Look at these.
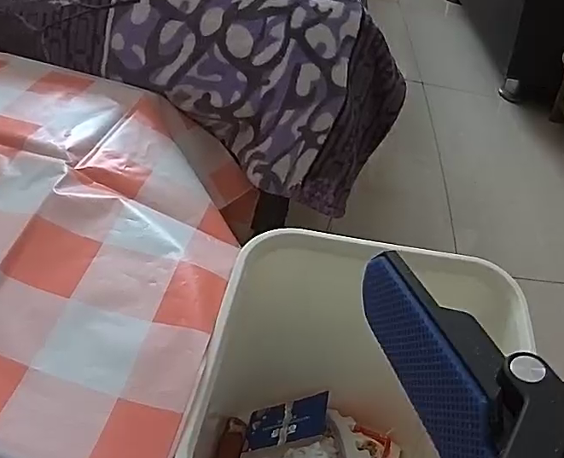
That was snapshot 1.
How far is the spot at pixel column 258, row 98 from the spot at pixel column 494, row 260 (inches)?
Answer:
About 19.1 in
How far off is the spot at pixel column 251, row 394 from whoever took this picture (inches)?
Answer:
About 20.1 in
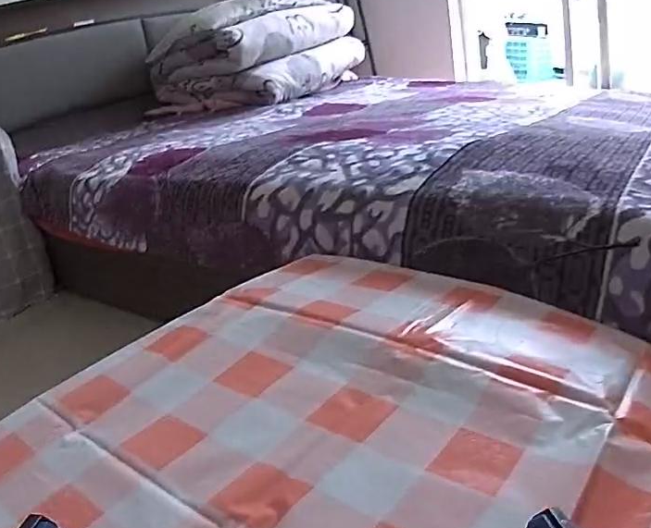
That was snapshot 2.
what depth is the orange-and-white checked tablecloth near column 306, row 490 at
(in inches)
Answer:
About 14.9 in
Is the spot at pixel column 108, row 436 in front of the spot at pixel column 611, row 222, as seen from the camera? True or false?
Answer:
True
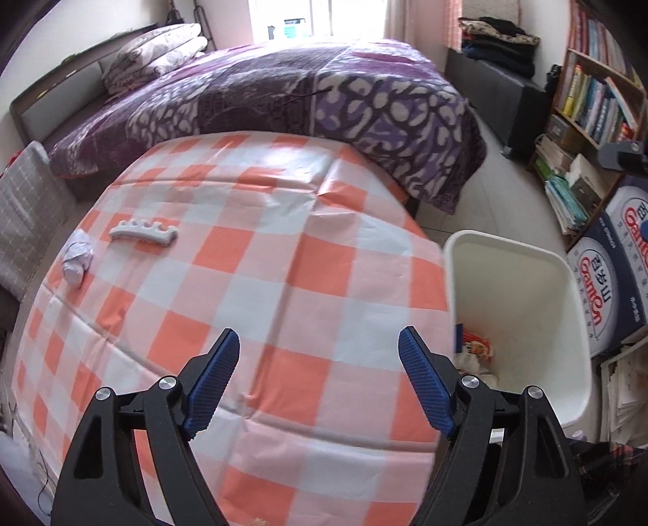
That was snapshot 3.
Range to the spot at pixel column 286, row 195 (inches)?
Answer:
About 11.2 in
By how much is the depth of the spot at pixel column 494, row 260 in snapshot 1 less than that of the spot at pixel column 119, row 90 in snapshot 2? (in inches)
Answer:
45.5 in
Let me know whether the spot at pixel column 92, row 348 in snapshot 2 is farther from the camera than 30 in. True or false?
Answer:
True
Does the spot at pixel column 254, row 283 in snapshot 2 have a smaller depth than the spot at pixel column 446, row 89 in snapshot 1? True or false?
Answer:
True
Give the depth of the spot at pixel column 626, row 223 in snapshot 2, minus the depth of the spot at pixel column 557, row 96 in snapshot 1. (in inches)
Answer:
-20.9 in
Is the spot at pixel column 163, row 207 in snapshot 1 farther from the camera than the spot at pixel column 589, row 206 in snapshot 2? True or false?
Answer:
False
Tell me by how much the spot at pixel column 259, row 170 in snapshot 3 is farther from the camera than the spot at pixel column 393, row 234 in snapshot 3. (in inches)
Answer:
About 2.2 in
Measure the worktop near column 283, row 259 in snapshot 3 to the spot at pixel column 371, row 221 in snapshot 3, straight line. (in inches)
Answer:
About 4.2 in
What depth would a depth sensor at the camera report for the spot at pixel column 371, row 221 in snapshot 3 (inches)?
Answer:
About 10.5 in
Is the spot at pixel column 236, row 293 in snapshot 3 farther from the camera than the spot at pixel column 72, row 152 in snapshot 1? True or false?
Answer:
False
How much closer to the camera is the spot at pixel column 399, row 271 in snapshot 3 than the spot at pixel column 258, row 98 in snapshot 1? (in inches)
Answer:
12.2 in
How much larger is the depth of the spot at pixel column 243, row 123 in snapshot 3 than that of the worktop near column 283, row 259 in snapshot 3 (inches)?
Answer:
About 7.2 in
